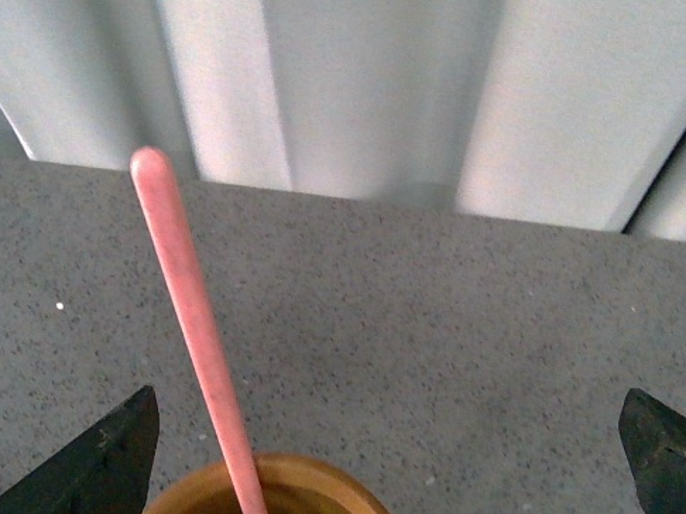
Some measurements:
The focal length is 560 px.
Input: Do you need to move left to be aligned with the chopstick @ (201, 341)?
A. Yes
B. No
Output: A.
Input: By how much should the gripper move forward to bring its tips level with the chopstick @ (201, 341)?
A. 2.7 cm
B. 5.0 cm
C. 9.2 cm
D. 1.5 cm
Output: A.
